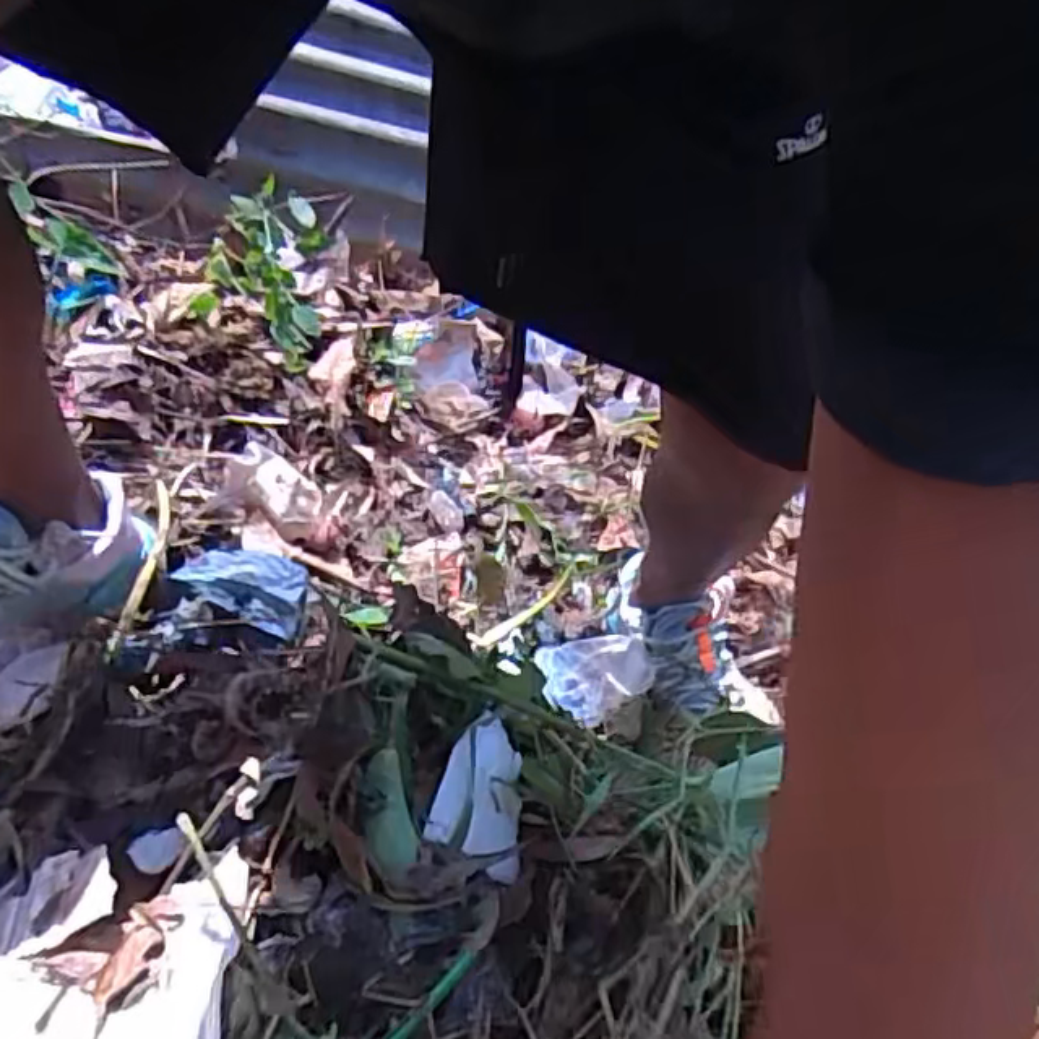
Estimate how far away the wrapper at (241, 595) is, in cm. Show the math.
Edge pixels: (174, 571), (298, 631)
True span ≈ 11.4 cm
Span in the image = √((298 − 174)² + (631 − 571)²) = 138 px
Focal length ≈ 940 px
Depth = focal length × true span / span in the image = 940 × 11.4 / 138 = 77.7 cm
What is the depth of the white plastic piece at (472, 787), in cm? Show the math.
Edge pixels: (497, 714), (448, 848)
True span ≈ 9.4 cm
Span in the image = √((497 − 448)² + (848 − 714)²) = 143 px
Depth = focal length × true span / span in the image = 940 × 9.4 / 143 = 61.8 cm
